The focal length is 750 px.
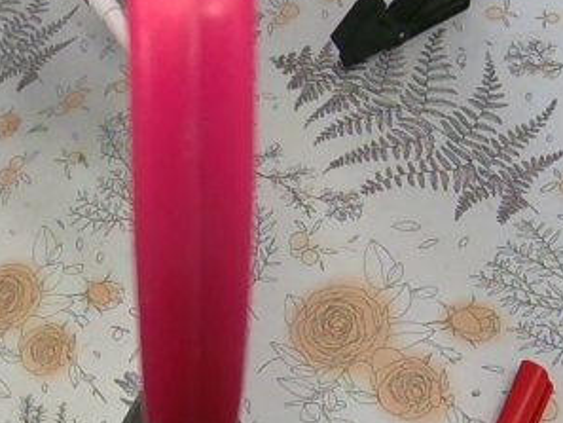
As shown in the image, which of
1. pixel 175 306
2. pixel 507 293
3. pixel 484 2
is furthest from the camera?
pixel 484 2

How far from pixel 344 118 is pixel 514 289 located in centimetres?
12.3

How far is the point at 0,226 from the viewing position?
1.297 feet

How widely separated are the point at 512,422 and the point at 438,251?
8.5cm

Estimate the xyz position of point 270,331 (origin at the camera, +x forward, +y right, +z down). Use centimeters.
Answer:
(33.6, -0.5, 5.4)

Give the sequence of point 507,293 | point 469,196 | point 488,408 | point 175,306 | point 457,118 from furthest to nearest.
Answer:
point 457,118 → point 469,196 → point 507,293 → point 488,408 → point 175,306

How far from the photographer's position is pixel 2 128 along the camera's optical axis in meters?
0.434

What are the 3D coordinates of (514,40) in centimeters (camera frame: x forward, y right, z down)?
(39.9, 11.4, -8.3)

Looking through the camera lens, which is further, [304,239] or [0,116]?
[0,116]

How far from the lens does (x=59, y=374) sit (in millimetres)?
341

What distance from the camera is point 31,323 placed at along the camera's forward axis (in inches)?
14.13

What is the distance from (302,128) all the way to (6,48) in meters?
0.208

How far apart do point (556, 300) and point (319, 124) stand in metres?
0.144

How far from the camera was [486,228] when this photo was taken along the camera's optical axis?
13.58 inches

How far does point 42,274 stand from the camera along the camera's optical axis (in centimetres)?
37.4

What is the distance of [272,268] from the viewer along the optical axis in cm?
35.3

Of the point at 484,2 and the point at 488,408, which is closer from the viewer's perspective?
the point at 488,408

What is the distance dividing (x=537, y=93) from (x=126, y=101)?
21.4 cm

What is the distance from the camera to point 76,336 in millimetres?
351

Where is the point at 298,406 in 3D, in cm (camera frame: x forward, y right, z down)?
(31.4, 0.7, 8.3)

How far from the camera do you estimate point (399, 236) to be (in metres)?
0.351

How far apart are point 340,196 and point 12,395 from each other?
185 mm
